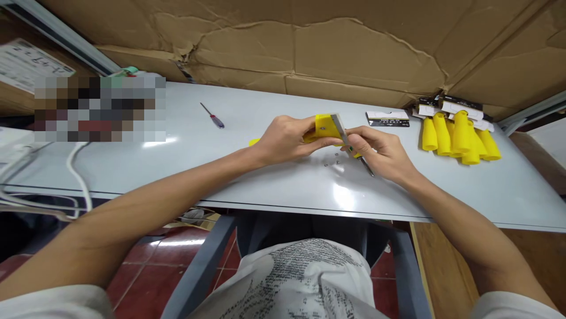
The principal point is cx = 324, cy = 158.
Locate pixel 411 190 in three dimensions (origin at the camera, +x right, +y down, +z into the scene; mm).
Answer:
(127, 62, 206)

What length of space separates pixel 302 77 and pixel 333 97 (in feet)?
0.348

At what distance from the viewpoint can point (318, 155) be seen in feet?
0.975

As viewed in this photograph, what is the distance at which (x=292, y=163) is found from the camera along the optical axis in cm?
28.3

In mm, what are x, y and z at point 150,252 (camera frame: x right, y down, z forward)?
(-959, 692, 787)

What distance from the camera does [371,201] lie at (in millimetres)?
256

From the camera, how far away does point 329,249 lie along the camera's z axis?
1.257 ft

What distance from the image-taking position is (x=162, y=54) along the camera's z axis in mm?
336

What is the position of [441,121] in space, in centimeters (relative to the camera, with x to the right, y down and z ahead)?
(29.6, -12.1, 35.8)

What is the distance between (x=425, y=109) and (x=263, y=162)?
424 millimetres

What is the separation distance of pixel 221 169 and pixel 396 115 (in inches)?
16.46

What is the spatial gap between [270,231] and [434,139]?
0.653 meters

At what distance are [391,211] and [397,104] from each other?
1.260ft

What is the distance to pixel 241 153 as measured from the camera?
0.202 m

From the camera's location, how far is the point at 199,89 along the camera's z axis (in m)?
0.381

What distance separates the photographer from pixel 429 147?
1.060ft

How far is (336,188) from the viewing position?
26.4 cm
